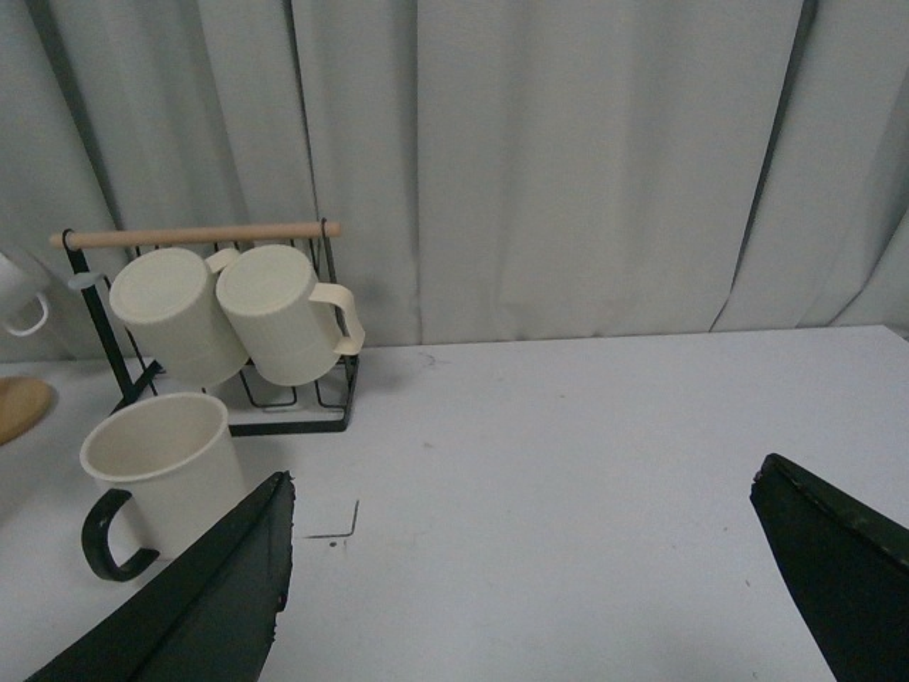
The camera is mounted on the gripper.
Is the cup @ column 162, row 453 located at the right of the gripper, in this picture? no
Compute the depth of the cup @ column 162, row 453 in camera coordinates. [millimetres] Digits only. 434
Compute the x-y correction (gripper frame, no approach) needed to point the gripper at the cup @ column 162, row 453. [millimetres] left by 235, down by 218
